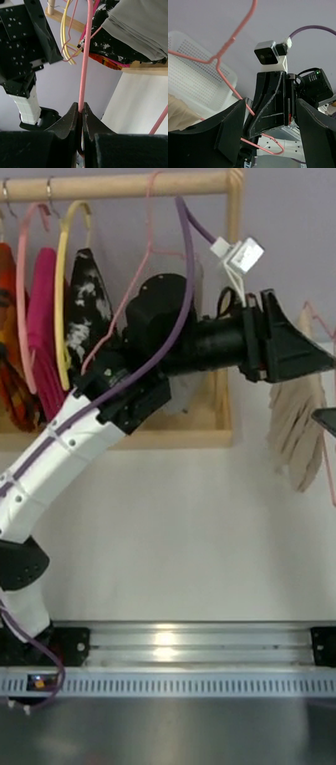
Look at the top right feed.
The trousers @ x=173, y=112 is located nineteen centimetres from the end effector's fingertips.
